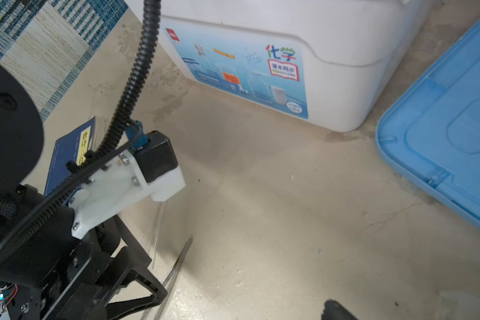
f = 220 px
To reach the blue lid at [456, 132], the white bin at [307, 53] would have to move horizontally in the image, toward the right.
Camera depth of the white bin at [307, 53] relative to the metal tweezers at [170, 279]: closer.
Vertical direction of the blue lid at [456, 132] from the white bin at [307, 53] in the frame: down
